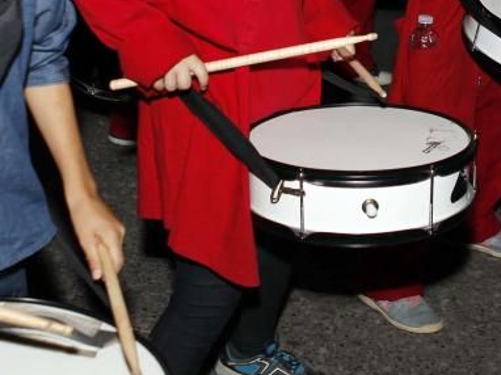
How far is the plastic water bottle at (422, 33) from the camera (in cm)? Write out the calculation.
Opposite edges: (424, 13), (424, 50)
Physical span ≈ 11.3 cm
Apparent span = 50 − 13 = 37 px
Focal length ≈ 1320 px
Distance = focal length × physical span ÷ apparent span = 1320 × 11.3 ÷ 37 = 403.1 cm
